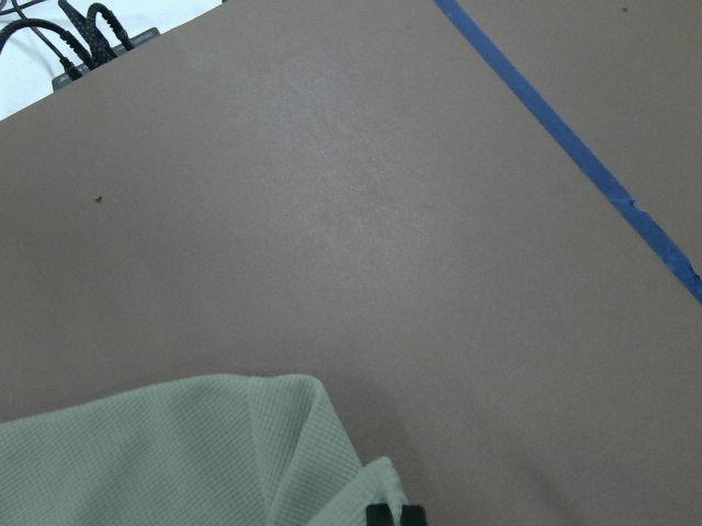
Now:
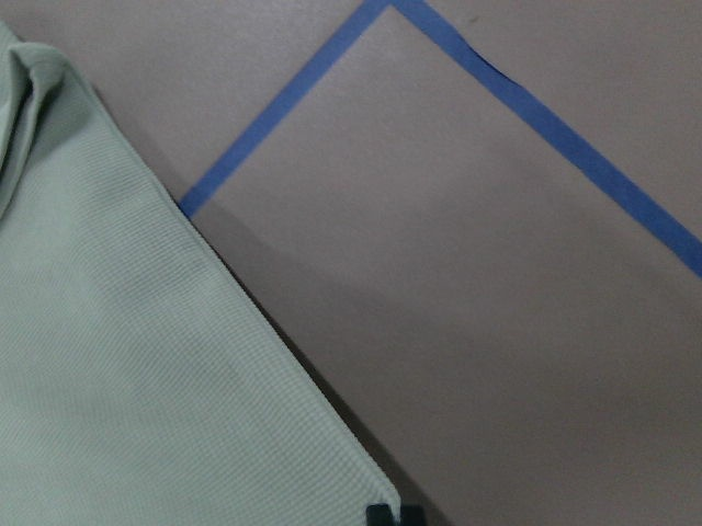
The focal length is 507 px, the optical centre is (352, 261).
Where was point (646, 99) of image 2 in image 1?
out of view
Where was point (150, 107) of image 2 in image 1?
out of view
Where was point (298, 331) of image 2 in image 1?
out of view
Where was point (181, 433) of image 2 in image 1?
out of view
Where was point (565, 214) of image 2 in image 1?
out of view
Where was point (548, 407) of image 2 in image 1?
out of view
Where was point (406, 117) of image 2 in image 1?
out of view
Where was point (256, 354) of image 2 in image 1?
out of view
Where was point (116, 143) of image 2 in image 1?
out of view
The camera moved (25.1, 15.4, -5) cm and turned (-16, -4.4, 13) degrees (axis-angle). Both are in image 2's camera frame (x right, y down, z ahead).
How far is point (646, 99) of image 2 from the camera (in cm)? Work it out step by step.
Match in image 1: out of view, so can't triangulate
Depth by eye: about 20.2 cm
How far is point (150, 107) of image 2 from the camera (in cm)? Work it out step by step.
Match in image 1: out of view, so can't triangulate
Depth by eye: about 24.6 cm
